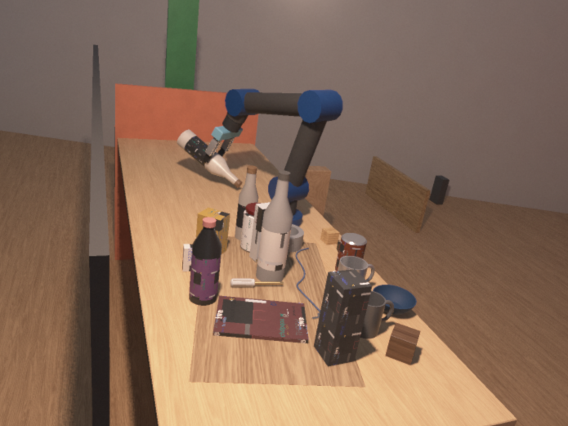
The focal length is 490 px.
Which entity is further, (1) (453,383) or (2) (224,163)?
(2) (224,163)

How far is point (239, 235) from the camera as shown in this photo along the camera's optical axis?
150.8 cm

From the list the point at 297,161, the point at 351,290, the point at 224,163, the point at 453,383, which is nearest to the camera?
the point at 351,290

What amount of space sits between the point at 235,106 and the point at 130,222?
0.56m

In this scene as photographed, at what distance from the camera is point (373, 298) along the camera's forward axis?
1161 mm

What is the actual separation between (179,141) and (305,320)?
1.03 m

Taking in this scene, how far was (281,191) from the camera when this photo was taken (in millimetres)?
1221

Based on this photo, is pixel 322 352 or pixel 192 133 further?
pixel 192 133

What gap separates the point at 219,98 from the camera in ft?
7.92

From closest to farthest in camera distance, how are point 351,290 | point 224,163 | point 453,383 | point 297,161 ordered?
point 351,290 → point 453,383 → point 297,161 → point 224,163

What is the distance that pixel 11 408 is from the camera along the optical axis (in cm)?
163.0

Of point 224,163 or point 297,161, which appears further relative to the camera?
point 224,163

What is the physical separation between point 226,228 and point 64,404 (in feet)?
2.91

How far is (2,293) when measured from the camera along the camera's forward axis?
2.19 metres

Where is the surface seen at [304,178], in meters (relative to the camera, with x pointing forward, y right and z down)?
(1.643, 0.069, -0.116)

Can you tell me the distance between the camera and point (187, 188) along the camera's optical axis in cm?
185.3

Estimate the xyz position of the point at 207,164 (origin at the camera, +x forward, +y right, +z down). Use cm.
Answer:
(187.8, -29.5, -18.5)

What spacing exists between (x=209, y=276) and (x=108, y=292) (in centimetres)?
60.5

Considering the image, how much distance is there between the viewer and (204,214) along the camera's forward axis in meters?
1.36

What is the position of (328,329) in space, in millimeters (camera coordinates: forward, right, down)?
(1011, 93, 241)

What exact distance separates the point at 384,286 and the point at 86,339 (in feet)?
4.29

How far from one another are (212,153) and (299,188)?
16.38 inches

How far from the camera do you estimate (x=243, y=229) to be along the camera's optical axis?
143.2 cm
